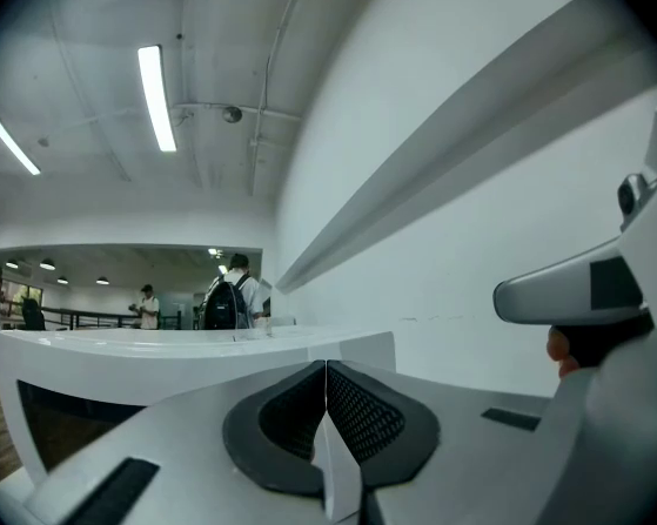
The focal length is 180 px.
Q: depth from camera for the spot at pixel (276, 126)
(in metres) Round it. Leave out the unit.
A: 1.7
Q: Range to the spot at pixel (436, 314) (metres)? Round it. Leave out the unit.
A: 0.5
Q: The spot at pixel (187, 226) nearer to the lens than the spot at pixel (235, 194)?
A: yes
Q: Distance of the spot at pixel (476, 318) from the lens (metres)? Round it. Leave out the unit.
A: 0.4
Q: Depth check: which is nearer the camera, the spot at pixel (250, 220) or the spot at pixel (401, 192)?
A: spot at pixel (401, 192)
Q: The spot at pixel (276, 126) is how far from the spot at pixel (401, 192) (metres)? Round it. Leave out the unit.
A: 1.9
